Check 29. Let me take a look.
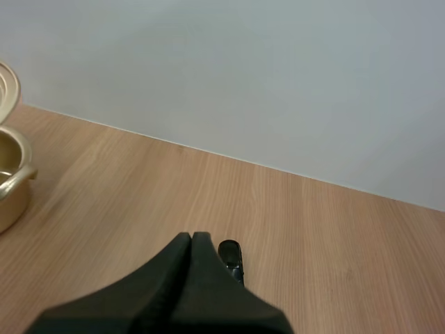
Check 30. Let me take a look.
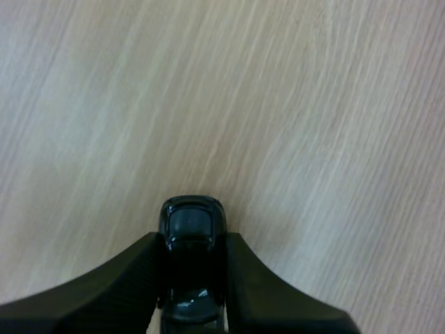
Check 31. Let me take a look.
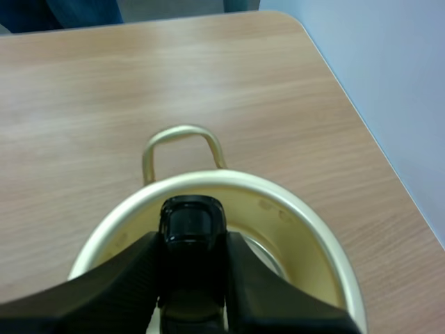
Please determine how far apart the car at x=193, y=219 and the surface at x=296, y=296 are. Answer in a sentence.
The distance from the car at x=193, y=219 to the surface at x=296, y=296 is 5.3cm.
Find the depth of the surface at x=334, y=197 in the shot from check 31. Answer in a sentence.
Along the camera's viewing axis, the surface at x=334, y=197 in the shot from check 31 is 26.0cm out.
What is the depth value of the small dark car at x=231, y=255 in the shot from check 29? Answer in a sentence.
Along the camera's viewing axis, the small dark car at x=231, y=255 in the shot from check 29 is 31.6cm out.
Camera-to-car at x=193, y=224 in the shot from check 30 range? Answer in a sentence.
The z-distance from the camera to the car at x=193, y=224 in the shot from check 30 is 10.5cm.
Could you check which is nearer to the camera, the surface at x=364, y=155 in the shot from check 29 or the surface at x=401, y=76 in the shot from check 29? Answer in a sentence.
Between the surface at x=364, y=155 in the shot from check 29 and the surface at x=401, y=76 in the shot from check 29, the one more in the foreground is the surface at x=401, y=76 in the shot from check 29.
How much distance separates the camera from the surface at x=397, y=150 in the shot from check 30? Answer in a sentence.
Relative to the camera, the surface at x=397, y=150 in the shot from check 30 sits at a depth of 13.3cm.
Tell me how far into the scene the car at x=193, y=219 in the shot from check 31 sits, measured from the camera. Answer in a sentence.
The distance between the lens and the car at x=193, y=219 in the shot from check 31 is 10.6cm.
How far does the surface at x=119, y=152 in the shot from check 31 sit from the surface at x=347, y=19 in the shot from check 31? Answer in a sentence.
The straight-line distance between the surface at x=347, y=19 in the shot from check 31 and the surface at x=119, y=152 in the shot from check 31 is 28.6cm.
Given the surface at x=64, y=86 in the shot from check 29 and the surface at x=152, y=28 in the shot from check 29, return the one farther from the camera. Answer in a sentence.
Comparing how far the surface at x=64, y=86 in the shot from check 29 and the surface at x=152, y=28 in the shot from check 29 are from the camera, the farther is the surface at x=64, y=86 in the shot from check 29.
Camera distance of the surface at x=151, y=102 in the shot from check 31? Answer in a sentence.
Measured from the camera, the surface at x=151, y=102 in the shot from check 31 is 29.7cm away.
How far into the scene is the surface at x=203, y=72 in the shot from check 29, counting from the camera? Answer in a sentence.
The camera's distance to the surface at x=203, y=72 in the shot from check 29 comes out to 37.8cm.
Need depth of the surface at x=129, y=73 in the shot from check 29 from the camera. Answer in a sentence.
The depth of the surface at x=129, y=73 in the shot from check 29 is 40.1cm.
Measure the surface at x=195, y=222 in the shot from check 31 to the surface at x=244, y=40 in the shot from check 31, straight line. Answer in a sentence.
Measured in 3D, the distance from the surface at x=195, y=222 in the shot from check 31 to the surface at x=244, y=40 in the shot from check 31 is 32.2cm.
